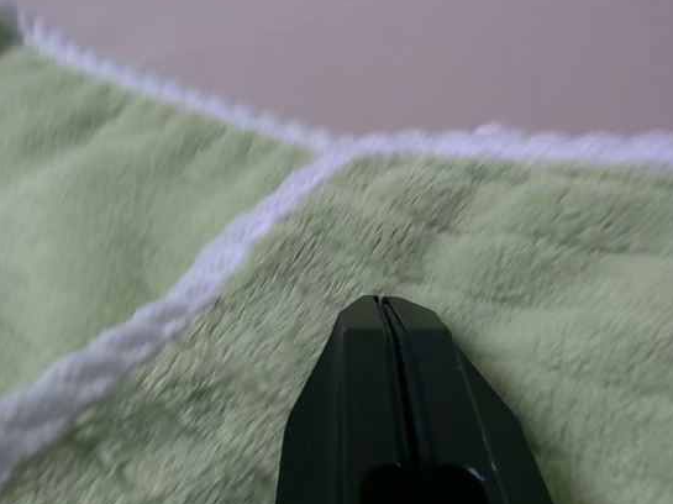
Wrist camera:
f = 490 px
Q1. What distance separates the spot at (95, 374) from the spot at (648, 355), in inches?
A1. Just about 3.7 inches.

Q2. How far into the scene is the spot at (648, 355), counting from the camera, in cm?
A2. That's 8.0 centimeters.

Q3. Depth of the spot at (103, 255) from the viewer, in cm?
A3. 10.7 centimeters or so.

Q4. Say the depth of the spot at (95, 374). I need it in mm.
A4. About 84 millimeters from the camera.

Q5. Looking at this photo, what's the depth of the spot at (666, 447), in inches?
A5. That's 3.0 inches.

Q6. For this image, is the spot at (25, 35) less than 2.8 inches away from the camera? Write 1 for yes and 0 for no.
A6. 0

